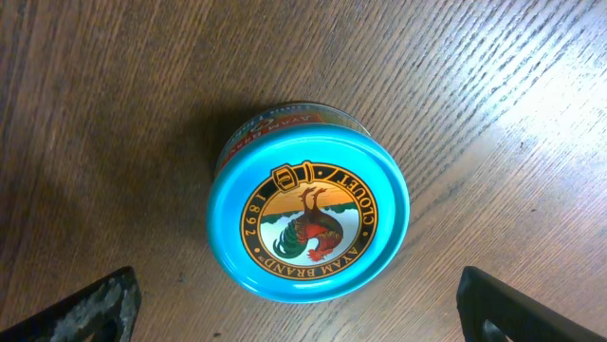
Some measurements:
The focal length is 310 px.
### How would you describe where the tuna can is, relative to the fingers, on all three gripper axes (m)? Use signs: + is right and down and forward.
[+0.003, -0.013, +0.021]

